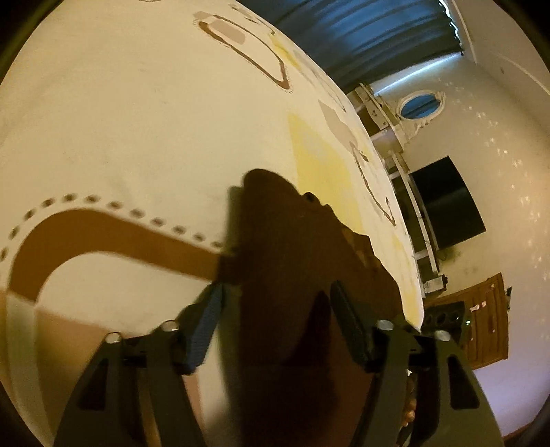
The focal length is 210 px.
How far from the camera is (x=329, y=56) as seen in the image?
195.5 cm

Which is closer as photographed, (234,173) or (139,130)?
(139,130)

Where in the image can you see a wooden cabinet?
(481, 319)

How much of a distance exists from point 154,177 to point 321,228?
0.12 m

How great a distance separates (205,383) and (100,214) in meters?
0.10

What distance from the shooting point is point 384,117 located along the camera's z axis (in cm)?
184.9

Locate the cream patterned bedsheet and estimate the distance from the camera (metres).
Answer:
(137,137), 0.098 metres

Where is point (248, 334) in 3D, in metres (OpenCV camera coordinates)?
(-0.016, 0.055, 0.101)

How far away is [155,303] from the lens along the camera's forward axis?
81mm

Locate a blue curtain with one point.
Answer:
(361,37)

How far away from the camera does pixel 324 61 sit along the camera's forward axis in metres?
2.03

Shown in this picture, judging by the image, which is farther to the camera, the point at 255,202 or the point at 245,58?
the point at 245,58

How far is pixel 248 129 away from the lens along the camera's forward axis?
0.617 ft

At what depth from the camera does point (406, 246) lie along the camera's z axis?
627 millimetres

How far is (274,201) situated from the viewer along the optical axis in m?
0.14

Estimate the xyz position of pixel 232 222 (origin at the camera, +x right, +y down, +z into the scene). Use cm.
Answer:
(-2.9, -0.5, 13.3)

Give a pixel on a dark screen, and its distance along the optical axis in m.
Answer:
(447, 209), 1.351 m

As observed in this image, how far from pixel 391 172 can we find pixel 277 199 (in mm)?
2121

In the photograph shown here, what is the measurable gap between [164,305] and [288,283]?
0.07 metres

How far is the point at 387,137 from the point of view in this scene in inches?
73.83

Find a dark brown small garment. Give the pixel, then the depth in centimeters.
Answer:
[282, 234], 12.8 centimeters
